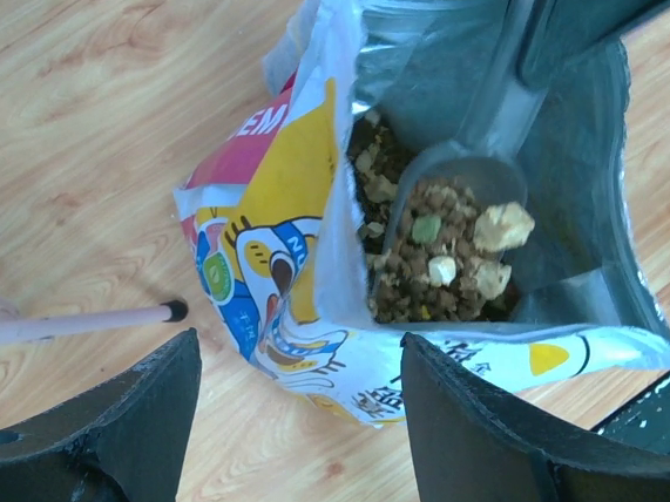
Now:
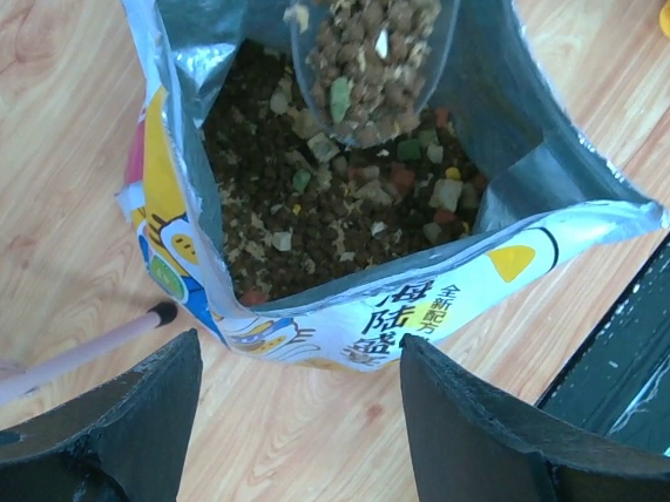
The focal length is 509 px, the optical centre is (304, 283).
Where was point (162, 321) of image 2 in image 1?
[171, 318]
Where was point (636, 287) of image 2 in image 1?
[601, 431]
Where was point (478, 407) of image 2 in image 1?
on the gripper
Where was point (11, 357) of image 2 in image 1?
[11, 302]
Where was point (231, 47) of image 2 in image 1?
[367, 106]
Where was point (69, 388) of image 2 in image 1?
[55, 351]
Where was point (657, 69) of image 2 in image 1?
[668, 249]
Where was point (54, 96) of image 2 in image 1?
[149, 85]
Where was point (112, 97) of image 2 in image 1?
[200, 105]
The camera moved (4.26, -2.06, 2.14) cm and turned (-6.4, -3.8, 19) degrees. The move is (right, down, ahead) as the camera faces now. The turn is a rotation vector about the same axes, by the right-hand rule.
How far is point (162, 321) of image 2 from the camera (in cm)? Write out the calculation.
In image 1: (171, 318)
Lens distortion: small
Without the rotation = (171, 318) rotated by (6.4, 3.8, -19) degrees = (216, 297)
Disparity in x = 216 - 162 = 54 px
Pixels from centre = 216 - 304 = -88 px
Depth = (focal length × move right - pixels from centre × move ahead) / disparity = (509 × 4.26 - (-88) × 2.14) / 54 = (2168.34 - (-188.32)) / 54 = 2356.66 / 54 = 43.6 cm
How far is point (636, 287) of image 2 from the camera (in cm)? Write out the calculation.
In image 1: (601, 431)
Lens distortion: small
Without the rotation = (601, 431) rotated by (6.4, 3.8, -19) degrees = (667, 265)
Disparity in x = 667 - 636 = 31 px
Pixels from centre = 667 - 304 = 363 px
Depth = (focal length × move right - pixels from centre × move ahead) / disparity = (509 × 4.26 - 363 × 2.14) / 31 = (2168.34 - 776.82) / 31 = 1391.52 / 31 = 44.9 cm
